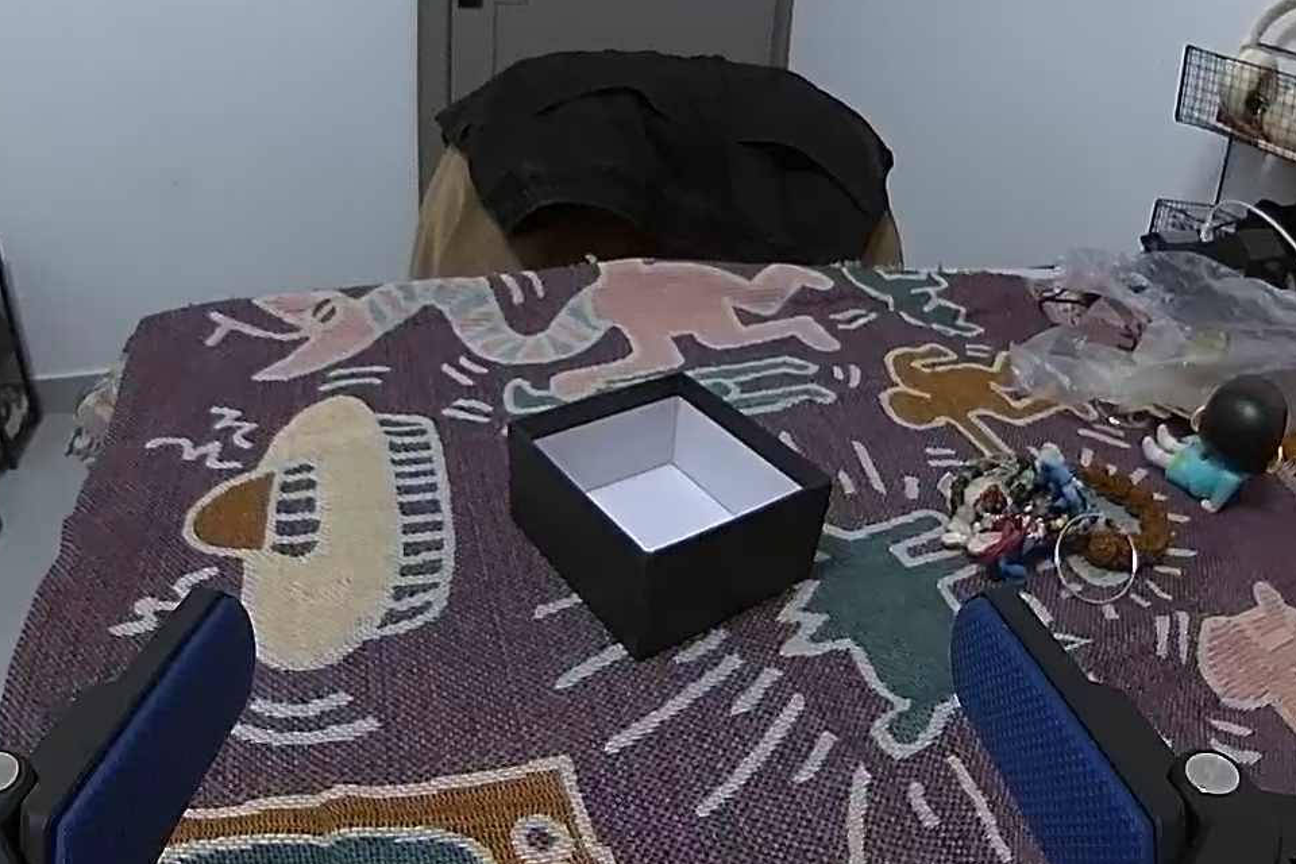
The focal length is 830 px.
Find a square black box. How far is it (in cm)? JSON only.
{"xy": [662, 596], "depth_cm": 32.1}
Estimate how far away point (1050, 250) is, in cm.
118.7
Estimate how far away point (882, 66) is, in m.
1.569
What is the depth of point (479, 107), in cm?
83.2
